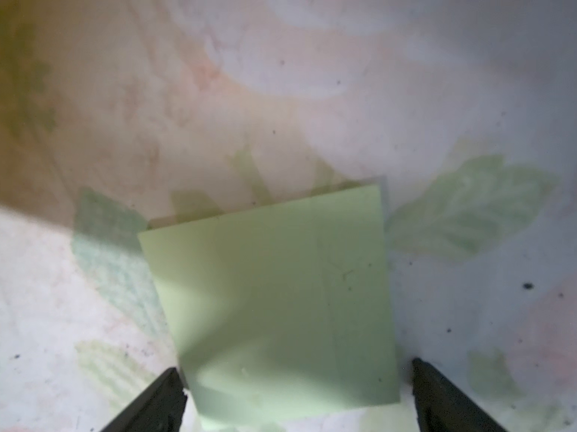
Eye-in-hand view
whats the distance to the pale green sticky note at x=278, y=302 from the gripper fingers
Tell me briefly.
Answer: 2.9 cm from the fingertips.
